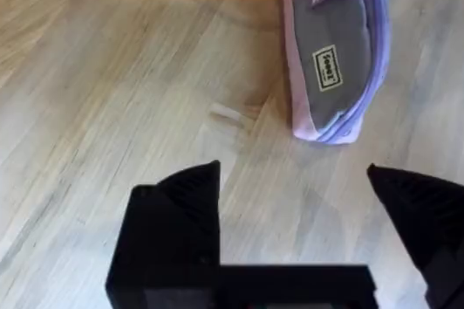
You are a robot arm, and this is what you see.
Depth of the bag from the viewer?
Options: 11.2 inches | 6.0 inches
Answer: 11.2 inches
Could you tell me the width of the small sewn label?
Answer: 0.8 inches
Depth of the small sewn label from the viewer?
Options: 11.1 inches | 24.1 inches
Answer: 11.1 inches
